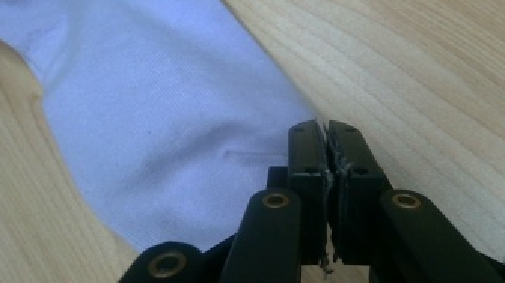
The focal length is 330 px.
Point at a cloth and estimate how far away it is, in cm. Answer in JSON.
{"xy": [175, 106], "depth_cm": 10.0}
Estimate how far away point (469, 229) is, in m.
0.113
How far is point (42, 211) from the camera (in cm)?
12.5
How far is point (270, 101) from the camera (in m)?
0.109
